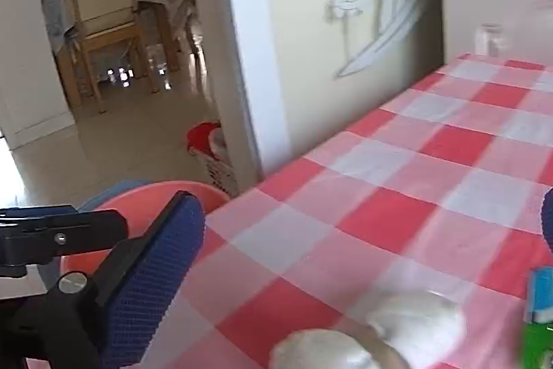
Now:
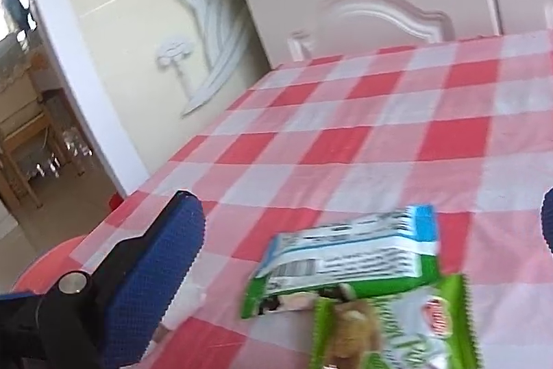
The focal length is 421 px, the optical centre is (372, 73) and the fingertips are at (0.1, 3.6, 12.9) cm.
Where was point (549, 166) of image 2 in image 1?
out of view
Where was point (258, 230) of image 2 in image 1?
[507, 257]
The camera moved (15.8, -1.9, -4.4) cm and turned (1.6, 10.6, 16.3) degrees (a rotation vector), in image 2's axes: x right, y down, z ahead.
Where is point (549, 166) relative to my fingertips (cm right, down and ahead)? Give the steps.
In image 1: out of view, so can't triangulate
Estimated depth ≈ 26.3 cm
Right of the camera ≈ 12.0 cm
Down from the camera ≈ 6.3 cm
Offset = (right, down, depth) − fingertips = (12.0, 6.3, 26.3) − (0.1, 3.6, 12.9) = (11.9, 2.7, 13.4) cm
Between the fingers? no
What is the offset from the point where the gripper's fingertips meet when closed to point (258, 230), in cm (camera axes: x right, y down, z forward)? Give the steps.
In image 1: (507, 257)
Lens distortion: too large to triangulate
Estimated depth ≈ 29.5 cm
Right of the camera ≈ -8.6 cm
Down from the camera ≈ 11.9 cm
Offset = (right, down, depth) − fingertips = (-8.6, 11.9, 29.5) − (0.1, 3.6, 12.9) = (-8.7, 8.3, 16.6) cm
Between the fingers? no
